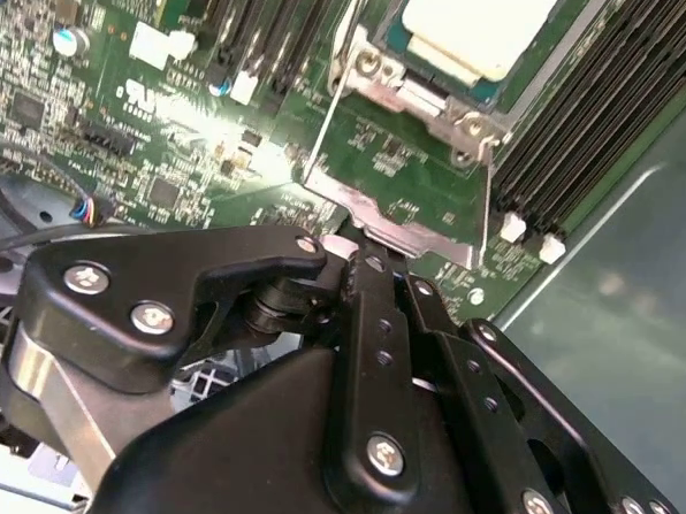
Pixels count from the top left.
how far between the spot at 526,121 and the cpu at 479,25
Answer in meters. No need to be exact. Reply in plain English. Estimated: 0.04m.
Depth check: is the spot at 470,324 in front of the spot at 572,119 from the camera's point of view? yes
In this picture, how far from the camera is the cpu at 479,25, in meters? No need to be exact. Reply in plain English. Around 0.15m.
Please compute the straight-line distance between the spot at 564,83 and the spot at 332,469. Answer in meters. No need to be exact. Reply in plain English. ~0.17m
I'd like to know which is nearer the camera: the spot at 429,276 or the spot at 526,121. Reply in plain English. That's the spot at 526,121.
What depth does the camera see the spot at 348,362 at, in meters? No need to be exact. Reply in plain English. 0.08m or so.
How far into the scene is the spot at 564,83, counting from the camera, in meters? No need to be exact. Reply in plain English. Roughly 0.17m from the viewpoint.
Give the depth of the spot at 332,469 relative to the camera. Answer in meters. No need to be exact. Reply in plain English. 0.06m, roughly.
